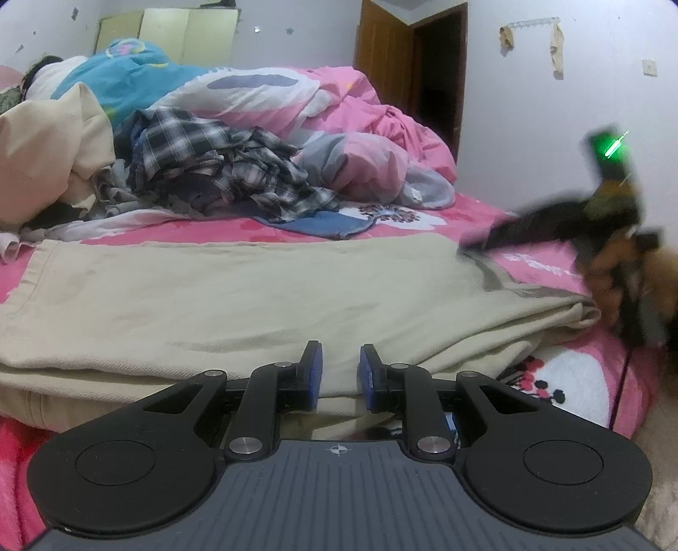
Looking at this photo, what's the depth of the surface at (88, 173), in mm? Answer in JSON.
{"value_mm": 376}
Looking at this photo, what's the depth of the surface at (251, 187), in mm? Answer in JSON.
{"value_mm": 500}
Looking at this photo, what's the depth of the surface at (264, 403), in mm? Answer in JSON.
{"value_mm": 76}
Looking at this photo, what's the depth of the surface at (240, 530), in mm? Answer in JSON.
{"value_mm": 37}
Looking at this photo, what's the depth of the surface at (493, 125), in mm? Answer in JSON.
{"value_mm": 1720}
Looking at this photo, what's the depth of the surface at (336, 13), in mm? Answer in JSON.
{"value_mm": 2074}
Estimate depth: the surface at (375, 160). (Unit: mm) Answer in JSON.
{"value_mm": 627}
